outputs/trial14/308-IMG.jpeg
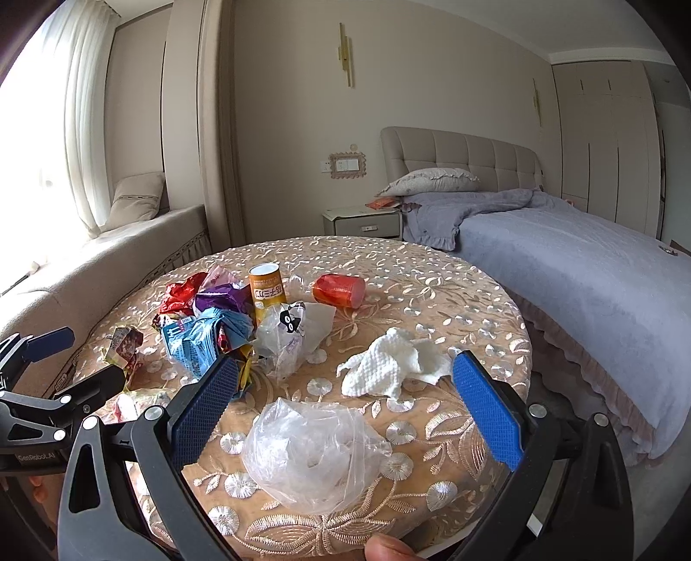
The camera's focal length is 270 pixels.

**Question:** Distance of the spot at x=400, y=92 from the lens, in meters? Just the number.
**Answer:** 1.69

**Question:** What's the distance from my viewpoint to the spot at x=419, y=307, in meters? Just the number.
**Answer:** 0.37

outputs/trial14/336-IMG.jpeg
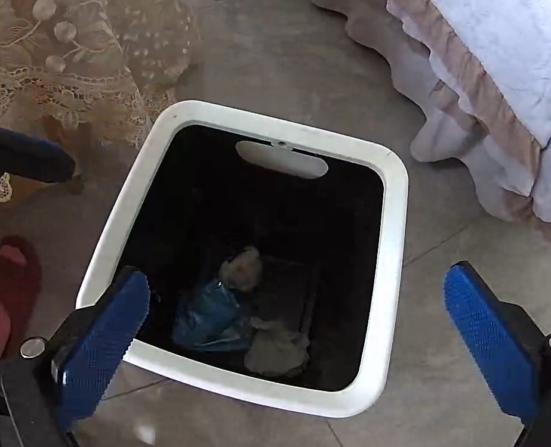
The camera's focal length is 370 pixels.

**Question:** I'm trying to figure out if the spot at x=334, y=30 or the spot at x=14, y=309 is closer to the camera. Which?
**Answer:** spot at x=14, y=309

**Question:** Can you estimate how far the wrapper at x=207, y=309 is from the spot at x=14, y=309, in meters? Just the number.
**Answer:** 0.34

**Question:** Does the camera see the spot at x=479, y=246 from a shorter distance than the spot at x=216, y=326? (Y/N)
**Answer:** N

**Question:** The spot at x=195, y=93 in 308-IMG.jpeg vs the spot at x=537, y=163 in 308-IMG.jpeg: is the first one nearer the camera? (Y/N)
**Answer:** Y

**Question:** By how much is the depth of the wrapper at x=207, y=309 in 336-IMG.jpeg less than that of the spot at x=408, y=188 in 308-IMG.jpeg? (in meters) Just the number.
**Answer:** 1.20

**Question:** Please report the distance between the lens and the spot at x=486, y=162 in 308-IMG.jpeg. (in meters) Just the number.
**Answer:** 1.97

